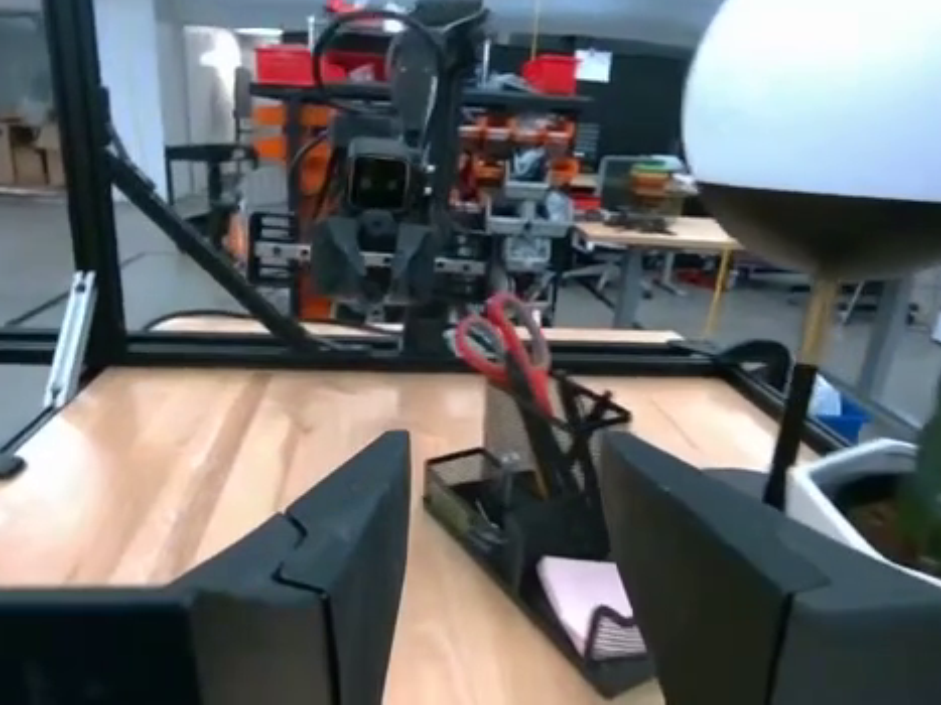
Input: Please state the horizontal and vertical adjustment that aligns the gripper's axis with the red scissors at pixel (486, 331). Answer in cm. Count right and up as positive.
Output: 2.2, -10.6
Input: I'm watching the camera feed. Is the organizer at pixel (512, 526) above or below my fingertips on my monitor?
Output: below
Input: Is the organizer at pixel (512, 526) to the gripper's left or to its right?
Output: right
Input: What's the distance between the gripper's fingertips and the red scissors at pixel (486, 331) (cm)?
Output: 38.0
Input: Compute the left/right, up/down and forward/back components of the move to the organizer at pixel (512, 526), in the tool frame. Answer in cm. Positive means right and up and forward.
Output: 3.3, -18.9, 23.9
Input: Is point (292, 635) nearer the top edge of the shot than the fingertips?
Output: no
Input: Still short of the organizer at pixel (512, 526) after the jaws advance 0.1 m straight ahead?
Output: yes
